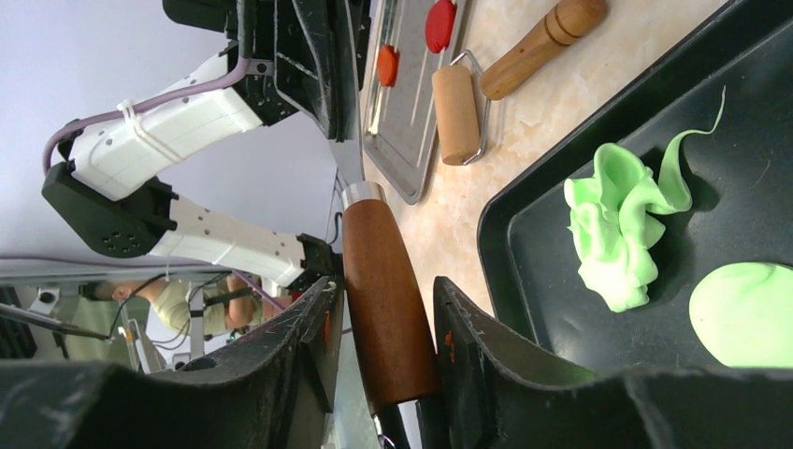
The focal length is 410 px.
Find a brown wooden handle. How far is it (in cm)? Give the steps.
Location: (385, 310)
Opposite edges: (347, 299), (417, 285)
Size in pixels = √((417 − 347)² + (299 − 285)²) = 71 px
Actual size ≈ 2.4 cm
Depth = focal length × actual size / size in pixels = 410 × 2.4 / 71 = 13.9 cm
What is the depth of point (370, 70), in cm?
71.0
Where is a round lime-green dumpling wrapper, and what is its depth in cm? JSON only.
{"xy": [748, 313], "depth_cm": 19.6}
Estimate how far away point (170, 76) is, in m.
0.690
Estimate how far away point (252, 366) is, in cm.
6.9
